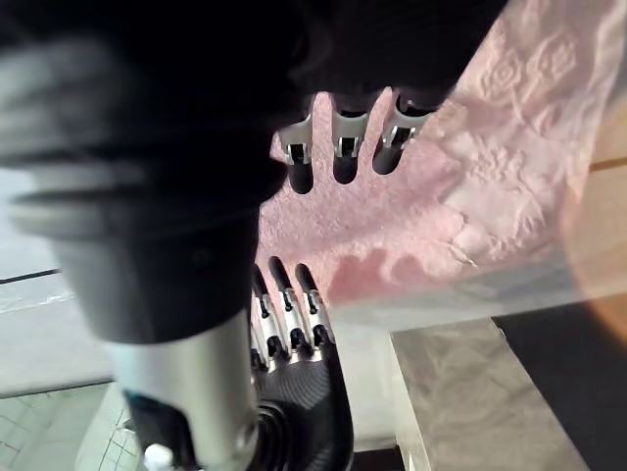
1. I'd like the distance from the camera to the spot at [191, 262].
6.1 cm
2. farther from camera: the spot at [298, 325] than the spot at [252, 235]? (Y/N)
Y
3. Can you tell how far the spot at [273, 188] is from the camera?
6.5 cm
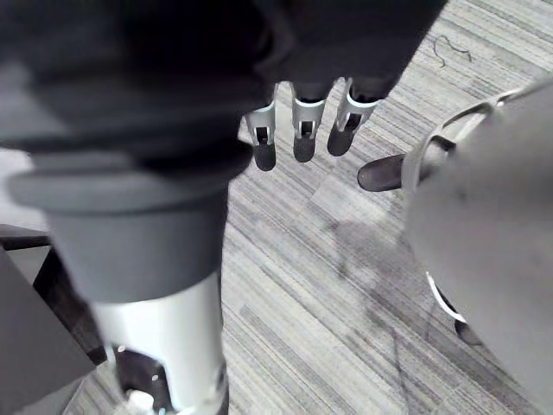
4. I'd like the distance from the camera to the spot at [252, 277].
70.5 cm
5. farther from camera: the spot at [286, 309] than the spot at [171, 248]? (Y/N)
Y
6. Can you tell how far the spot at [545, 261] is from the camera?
12.2 cm
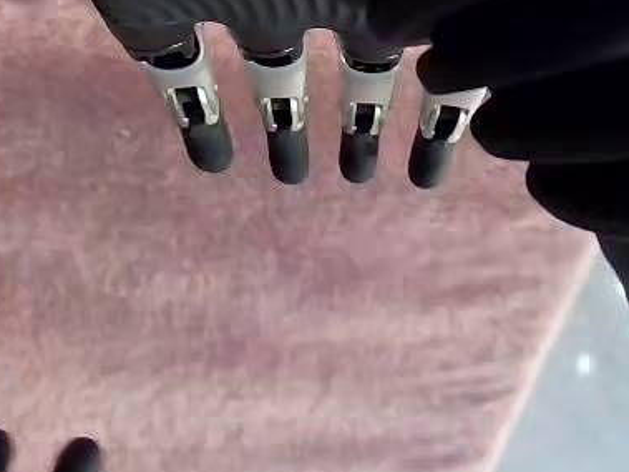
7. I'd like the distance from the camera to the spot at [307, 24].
8.7 cm
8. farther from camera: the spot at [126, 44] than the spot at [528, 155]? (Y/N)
Y
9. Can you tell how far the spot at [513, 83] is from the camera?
6.8 cm
